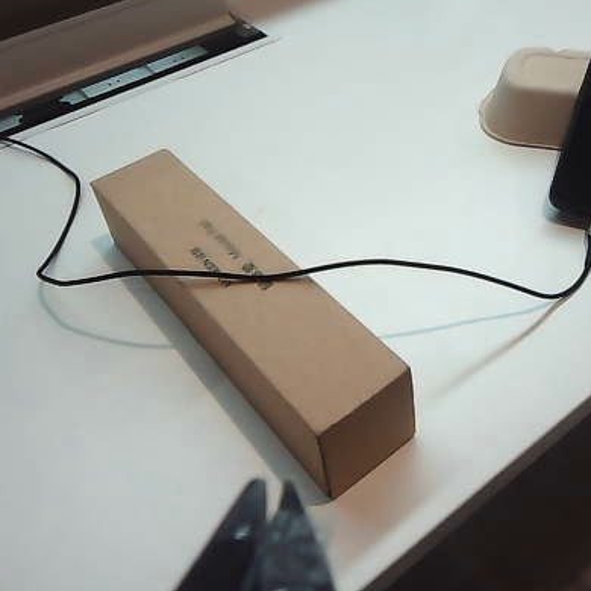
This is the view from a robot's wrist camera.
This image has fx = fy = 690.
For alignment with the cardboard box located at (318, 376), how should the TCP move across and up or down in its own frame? Left: 0.5 cm and down: 17.3 cm.
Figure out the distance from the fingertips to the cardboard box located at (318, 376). About 28.4 cm.
